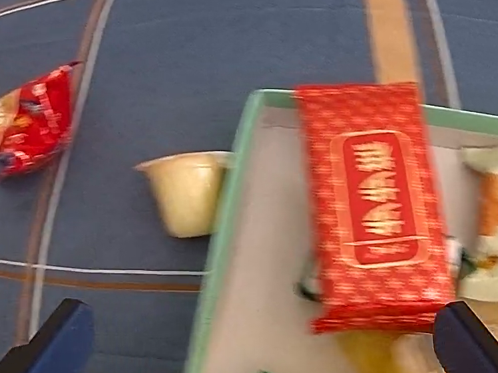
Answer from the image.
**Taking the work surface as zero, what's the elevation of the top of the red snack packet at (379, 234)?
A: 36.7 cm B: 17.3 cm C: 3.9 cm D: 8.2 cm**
C

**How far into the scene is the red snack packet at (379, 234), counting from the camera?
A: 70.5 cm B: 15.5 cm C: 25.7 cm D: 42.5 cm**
B

